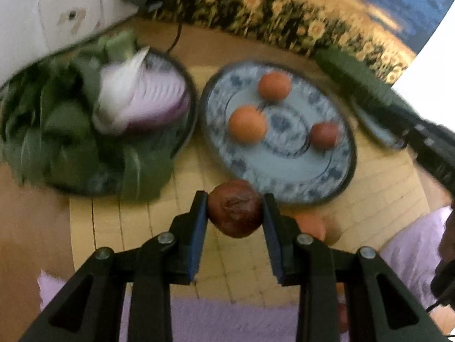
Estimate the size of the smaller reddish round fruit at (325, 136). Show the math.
Physical size ≈ 2.8 cm
Opposite edges: (321, 122), (329, 149)
Size in pixels = √((329 - 321)² + (149 - 122)²) = 28 px
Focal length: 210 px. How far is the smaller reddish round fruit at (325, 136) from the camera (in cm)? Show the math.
Distance from the camera = focal length × physical size / size in pixels = 210 × 2.8 / 28 = 21.0 cm
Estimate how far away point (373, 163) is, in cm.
23.8
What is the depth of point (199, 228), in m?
0.088
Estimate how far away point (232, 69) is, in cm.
22.4
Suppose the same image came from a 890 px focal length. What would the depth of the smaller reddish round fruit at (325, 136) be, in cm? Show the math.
Distance from the camera = focal length × physical size / size in pixels = 890 × 2.8 / 28 = 89.0 cm
